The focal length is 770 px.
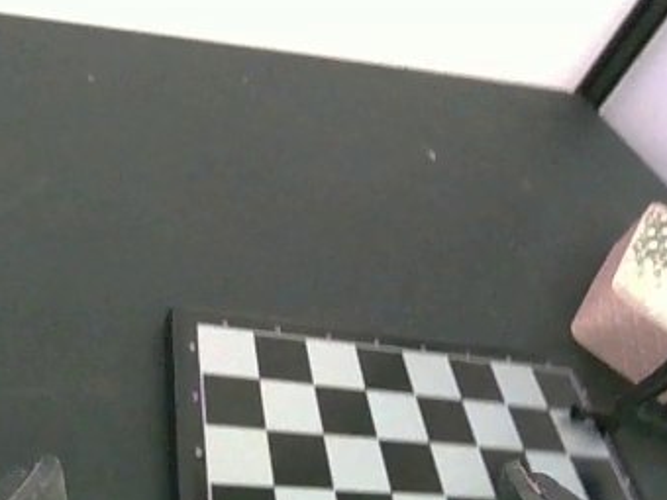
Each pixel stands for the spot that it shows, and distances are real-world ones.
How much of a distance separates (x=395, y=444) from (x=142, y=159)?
260mm

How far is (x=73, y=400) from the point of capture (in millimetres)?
370

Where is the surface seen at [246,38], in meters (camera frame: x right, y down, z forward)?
(-0.085, -0.204, 0.736)

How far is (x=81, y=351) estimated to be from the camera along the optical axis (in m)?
0.39

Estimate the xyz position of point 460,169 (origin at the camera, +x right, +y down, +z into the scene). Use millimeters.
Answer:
(110, -71, 686)

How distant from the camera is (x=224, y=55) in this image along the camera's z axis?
2.213ft

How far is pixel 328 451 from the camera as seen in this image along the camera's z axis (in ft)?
1.28

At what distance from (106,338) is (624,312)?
35.1cm

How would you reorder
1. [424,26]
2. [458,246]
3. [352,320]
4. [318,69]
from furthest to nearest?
[424,26] → [318,69] → [458,246] → [352,320]

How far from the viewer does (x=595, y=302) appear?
1.844 ft

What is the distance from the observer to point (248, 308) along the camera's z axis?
0.46 m

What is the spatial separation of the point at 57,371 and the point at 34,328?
3.0cm

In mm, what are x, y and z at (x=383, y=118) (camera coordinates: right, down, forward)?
(44, -119, 701)

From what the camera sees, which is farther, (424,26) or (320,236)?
(424,26)

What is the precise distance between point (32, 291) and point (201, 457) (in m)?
0.14

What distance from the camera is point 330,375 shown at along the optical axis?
429 millimetres

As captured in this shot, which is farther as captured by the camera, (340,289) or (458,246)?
(458,246)

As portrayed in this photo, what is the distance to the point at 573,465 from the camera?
453 mm

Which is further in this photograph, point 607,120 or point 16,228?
point 607,120

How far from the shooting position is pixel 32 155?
48.4 centimetres

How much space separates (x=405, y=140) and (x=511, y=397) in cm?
28.6

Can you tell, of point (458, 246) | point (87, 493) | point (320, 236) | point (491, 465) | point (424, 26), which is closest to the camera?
point (87, 493)

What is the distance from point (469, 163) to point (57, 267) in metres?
0.40
